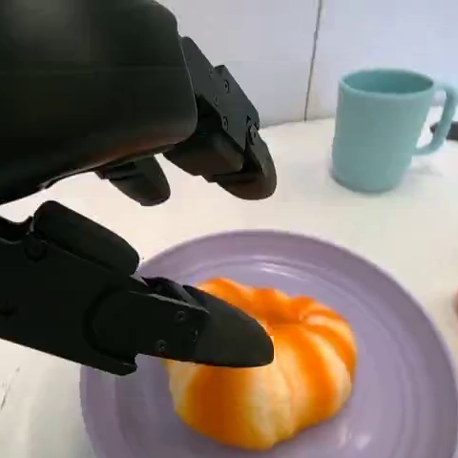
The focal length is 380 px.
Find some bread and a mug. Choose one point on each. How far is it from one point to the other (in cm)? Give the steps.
Bread: at (274, 383), depth ≈ 17.4 cm
Mug: at (384, 129), depth ≈ 31.4 cm
Difference in the image plane ≈ 19.7 cm
Depth difference = 31.4 - 17.4 = 14.0 cm
Distance = sqrt(difference in the image plane^2 + depth difference^2) = sqrt(19.7^2 + 14.0^2) = 24.2 cm
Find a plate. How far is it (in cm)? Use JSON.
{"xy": [407, 316], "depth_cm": 22.9}
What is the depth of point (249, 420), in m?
0.172
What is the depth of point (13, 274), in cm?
8.0
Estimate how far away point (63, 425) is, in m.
0.210
